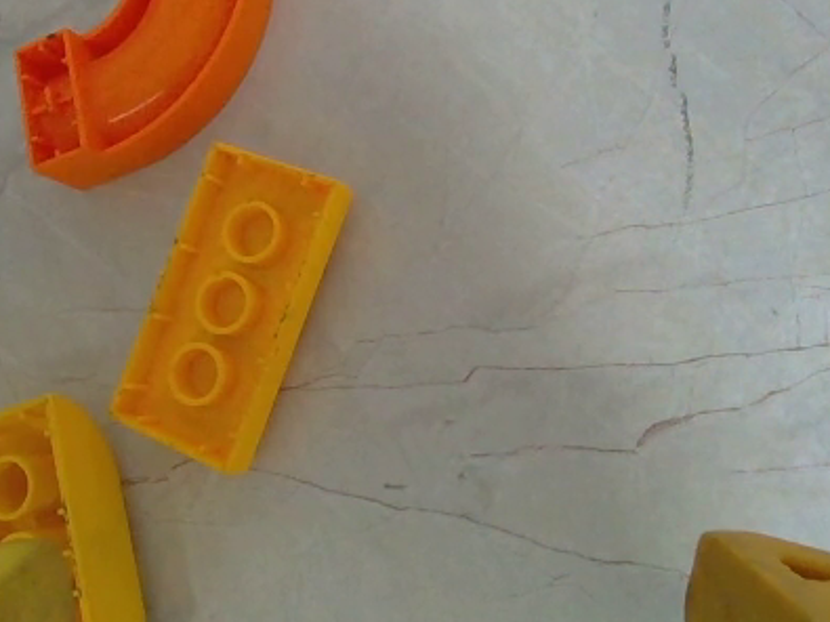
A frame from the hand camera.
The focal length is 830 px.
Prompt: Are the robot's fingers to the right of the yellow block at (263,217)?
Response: Yes.

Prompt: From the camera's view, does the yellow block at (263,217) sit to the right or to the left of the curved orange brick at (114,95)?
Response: Right.

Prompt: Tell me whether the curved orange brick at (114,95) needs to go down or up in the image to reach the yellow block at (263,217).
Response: Down.

